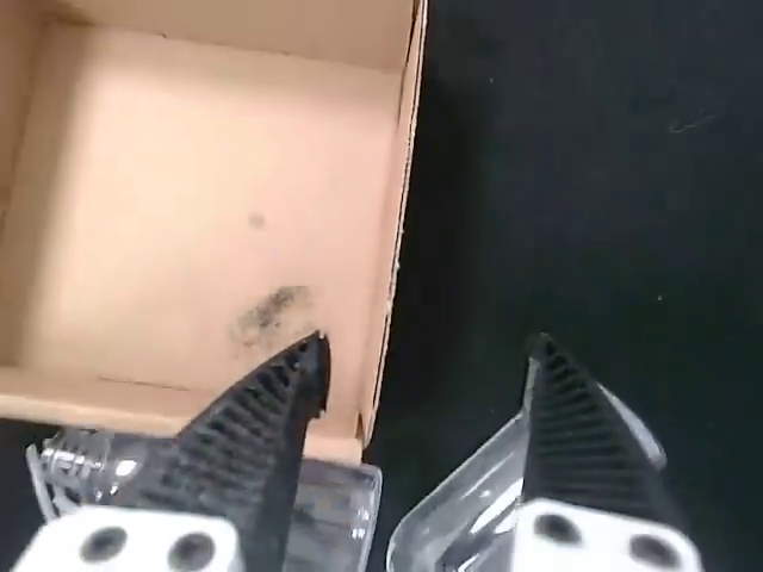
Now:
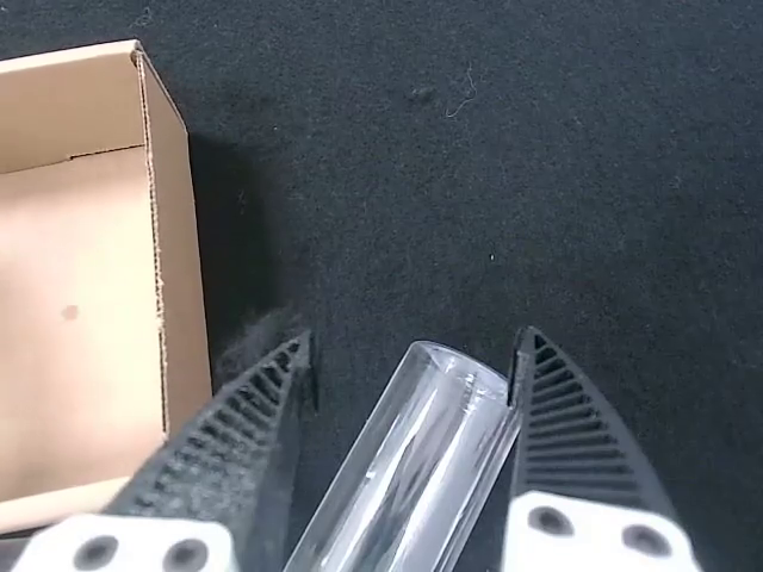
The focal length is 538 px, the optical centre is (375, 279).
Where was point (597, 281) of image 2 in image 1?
[754, 346]
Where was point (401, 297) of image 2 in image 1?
[571, 301]
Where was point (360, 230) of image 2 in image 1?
[551, 222]
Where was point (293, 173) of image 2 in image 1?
[503, 140]
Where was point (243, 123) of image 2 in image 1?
[466, 66]
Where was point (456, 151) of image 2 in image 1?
[669, 171]
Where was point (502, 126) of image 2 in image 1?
[723, 159]
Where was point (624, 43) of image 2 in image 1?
out of view
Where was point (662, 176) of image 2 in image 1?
out of view
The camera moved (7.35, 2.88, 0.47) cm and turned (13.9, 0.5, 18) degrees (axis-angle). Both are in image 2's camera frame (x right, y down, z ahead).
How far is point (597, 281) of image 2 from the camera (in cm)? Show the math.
Same point in image 1: (754, 346)
Lens distortion: small
Without the rotation = (754, 346) rotated by (-13.9, -0.5, -18) degrees = (782, 355)
Shift in x = 782 − 597 = 185 px
Pixels from centre = 782 − 375 = 407 px
Depth = (focal length × move right − pixels from centre × move ahead) ÷ shift = (538 × 7.35 − 407 × 0.47) ÷ 185 = (3954.3 − 191.29) ÷ 185 = 3763.01 ÷ 185 = 20.3 cm
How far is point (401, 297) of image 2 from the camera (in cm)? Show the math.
Same point in image 1: (571, 301)
Lens distortion: small
Without the rotation = (571, 301) rotated by (-13.9, -0.5, -18) degrees = (589, 369)
Shift in x = 589 − 401 = 188 px
Pixels from centre = 589 − 375 = 214 px
Depth = (focal length × move right − pixels from centre × move ahead) ÷ shift = (538 × 7.35 − 214 × 0.47) ÷ 188 = (3954.3 − 100.58) ÷ 188 = 3853.72 ÷ 188 = 20.5 cm
